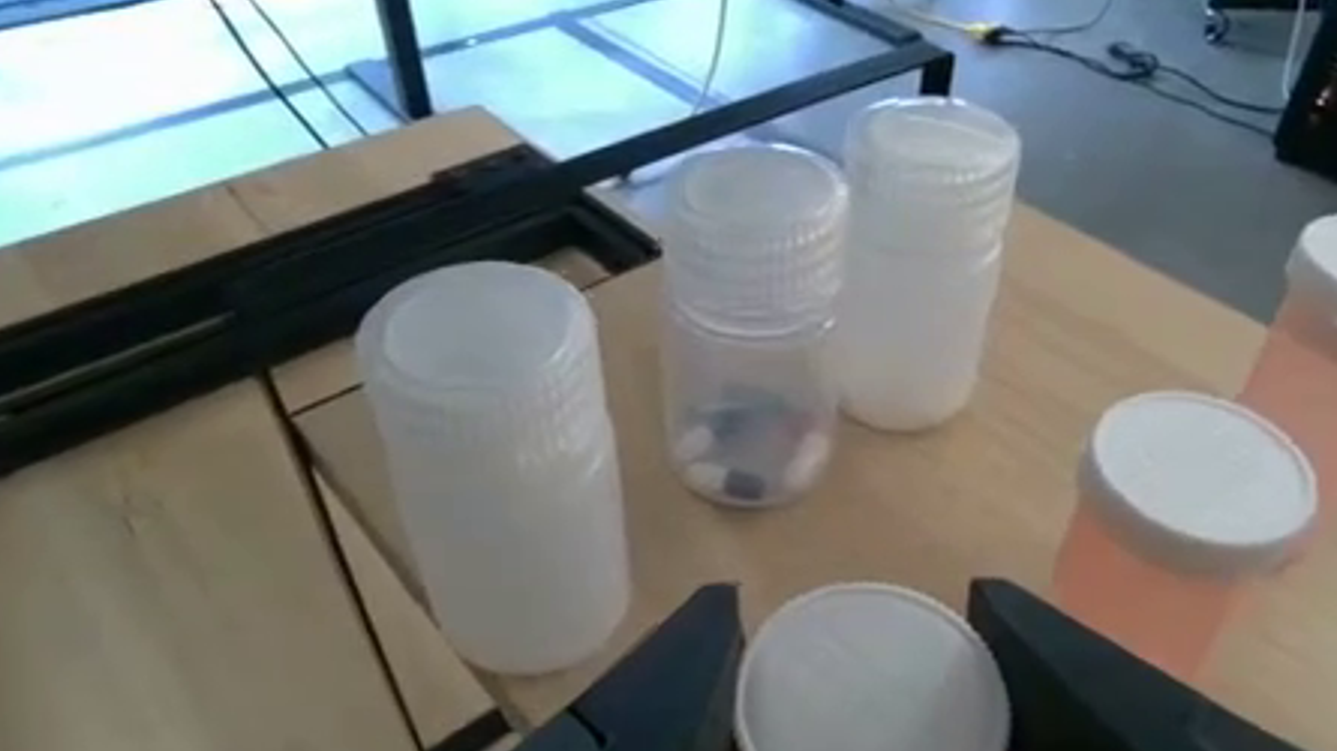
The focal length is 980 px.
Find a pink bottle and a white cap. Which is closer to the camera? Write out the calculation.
Pink bottle: pixel (1191, 518), depth ≈ 11.1 cm
White cap: pixel (869, 704), depth ≈ 9.0 cm
Depths: 9.0 < 11.1
Answer: white cap
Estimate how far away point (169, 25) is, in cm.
280.5
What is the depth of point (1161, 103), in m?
2.627
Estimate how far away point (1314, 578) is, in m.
0.186
